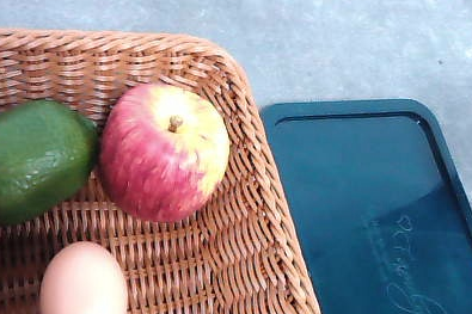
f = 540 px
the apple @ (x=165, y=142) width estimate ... 6.7 centimetres
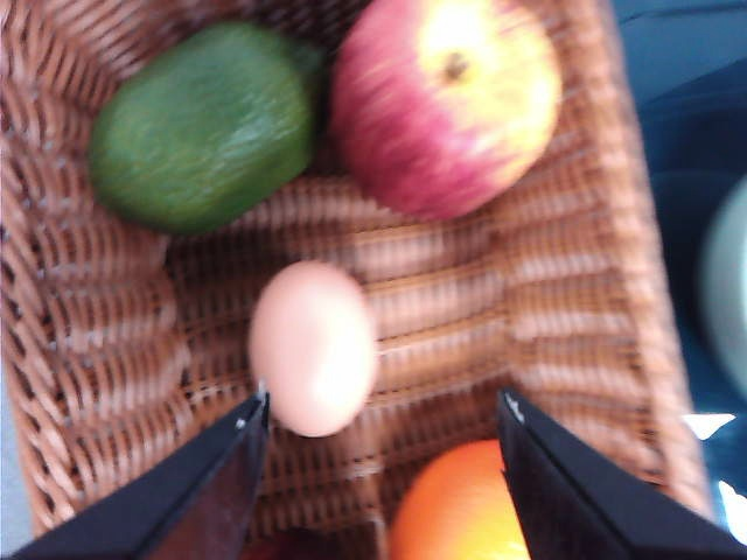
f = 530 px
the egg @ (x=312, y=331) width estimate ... 4.3 centimetres
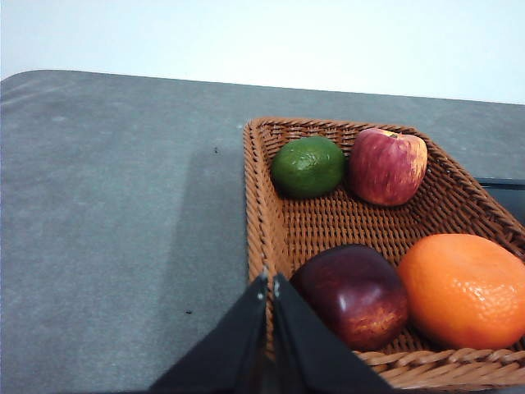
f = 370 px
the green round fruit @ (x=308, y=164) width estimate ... 7.1 centimetres
